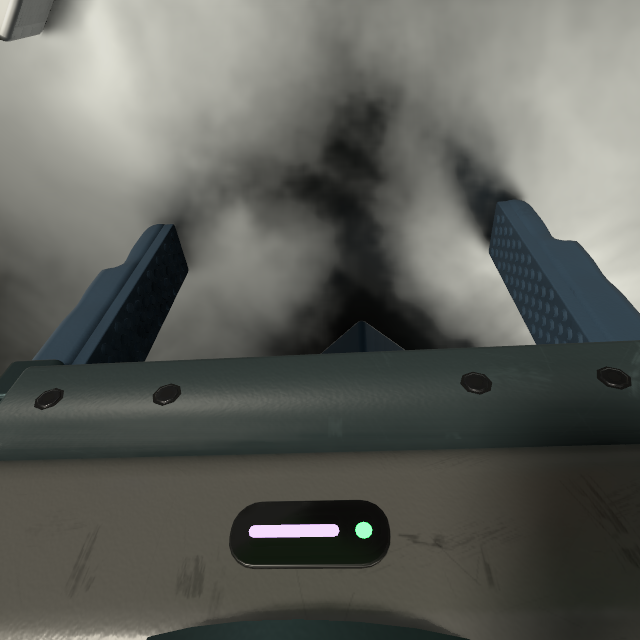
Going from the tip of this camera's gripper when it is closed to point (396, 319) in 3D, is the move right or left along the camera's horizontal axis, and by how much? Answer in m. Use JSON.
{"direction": "right", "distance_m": 0.027}

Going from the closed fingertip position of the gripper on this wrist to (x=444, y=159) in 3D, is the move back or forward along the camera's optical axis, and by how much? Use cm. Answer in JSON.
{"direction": "back", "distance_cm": 1.9}

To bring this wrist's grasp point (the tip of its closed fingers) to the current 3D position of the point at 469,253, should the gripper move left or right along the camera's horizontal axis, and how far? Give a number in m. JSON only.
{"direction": "right", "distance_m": 0.050}

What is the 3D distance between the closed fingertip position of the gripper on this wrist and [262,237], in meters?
0.025

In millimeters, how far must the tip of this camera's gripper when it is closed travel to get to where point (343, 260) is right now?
10

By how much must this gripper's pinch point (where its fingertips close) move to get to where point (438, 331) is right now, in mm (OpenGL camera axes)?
(45, -34, -25)

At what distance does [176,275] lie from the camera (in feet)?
0.520

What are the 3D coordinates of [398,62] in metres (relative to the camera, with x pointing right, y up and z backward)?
(0.022, 0.072, -0.126)

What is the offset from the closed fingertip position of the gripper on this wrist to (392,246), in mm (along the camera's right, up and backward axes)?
(22, -3, -1)

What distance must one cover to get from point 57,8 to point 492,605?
16.2 cm

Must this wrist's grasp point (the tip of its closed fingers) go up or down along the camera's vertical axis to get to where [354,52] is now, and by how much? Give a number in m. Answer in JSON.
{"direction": "up", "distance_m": 0.045}

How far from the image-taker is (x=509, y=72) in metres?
0.127

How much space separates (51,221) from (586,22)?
0.582 ft

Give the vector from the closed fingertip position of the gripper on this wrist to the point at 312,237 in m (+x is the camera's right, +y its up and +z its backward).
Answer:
(-0.007, 0.000, 0.000)

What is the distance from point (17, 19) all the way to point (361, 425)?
0.126m

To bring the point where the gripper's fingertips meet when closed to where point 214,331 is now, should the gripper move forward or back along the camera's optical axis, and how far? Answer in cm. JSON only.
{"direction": "forward", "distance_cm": 2.9}

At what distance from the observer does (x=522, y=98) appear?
0.430 ft

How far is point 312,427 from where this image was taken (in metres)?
0.067

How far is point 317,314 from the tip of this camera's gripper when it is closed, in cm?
3.5

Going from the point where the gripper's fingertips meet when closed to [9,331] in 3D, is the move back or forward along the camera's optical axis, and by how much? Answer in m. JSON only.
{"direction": "forward", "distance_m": 0.033}
